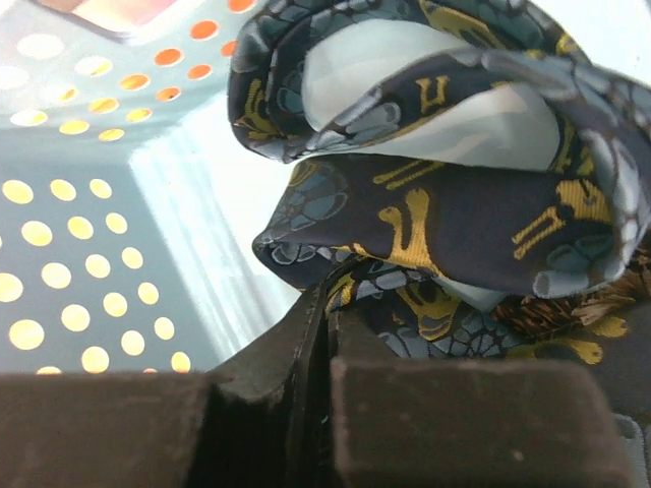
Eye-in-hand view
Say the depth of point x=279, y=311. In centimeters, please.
18.0 cm
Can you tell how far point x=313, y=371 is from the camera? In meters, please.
0.082 m
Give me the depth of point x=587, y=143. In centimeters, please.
8.4 cm
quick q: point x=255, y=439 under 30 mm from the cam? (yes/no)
no
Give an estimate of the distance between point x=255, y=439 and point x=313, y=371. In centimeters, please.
3.2 cm
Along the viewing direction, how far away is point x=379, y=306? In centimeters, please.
15.7 cm
